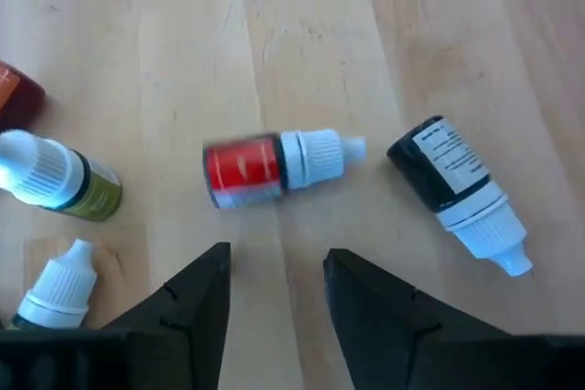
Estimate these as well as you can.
[request] If you subtract the horizontal image position of the red-labelled food coloring bottle @ (272, 168) from that of the olive bottle @ (51, 178), measured from the left edge, is the result positive?
(a) no
(b) yes
[reply] (a)
[request] With a barrier placed midway between the olive bottle @ (51, 178) and the red-labelled food coloring bottle @ (272, 168), which side of it in the image, left or right, would the arm reach to grab the red-labelled food coloring bottle @ (272, 168)?
(a) right
(b) left
[reply] (a)
